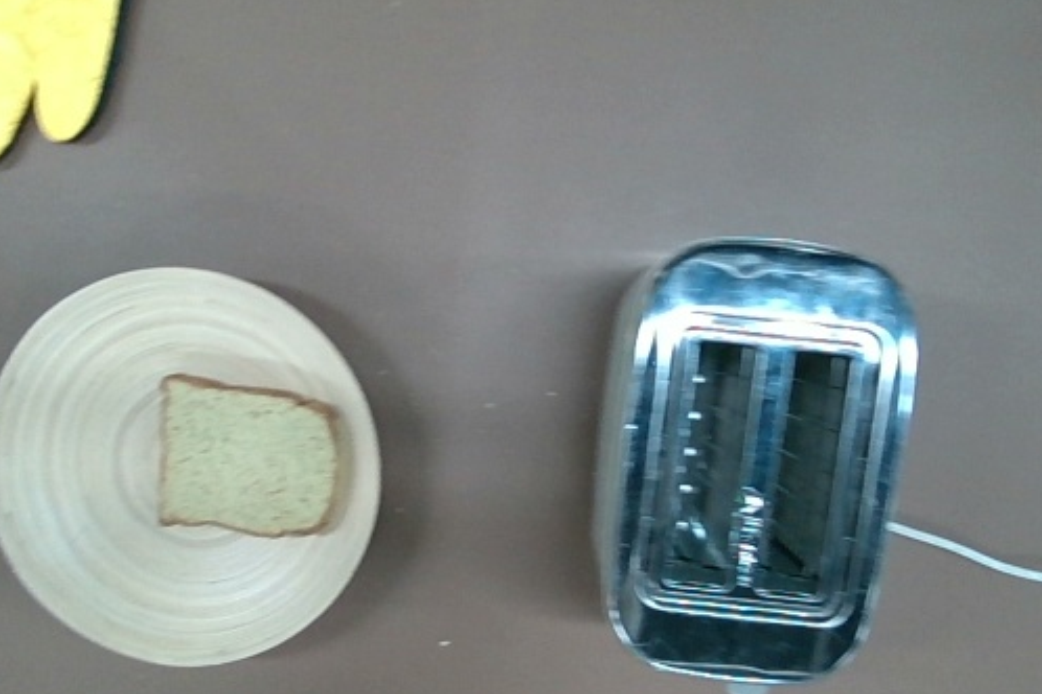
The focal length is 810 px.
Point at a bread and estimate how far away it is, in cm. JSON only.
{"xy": [254, 465], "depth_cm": 60.1}
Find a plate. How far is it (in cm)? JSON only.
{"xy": [160, 594], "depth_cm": 63.5}
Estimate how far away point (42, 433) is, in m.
0.616
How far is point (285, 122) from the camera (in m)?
0.609
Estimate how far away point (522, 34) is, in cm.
59.6
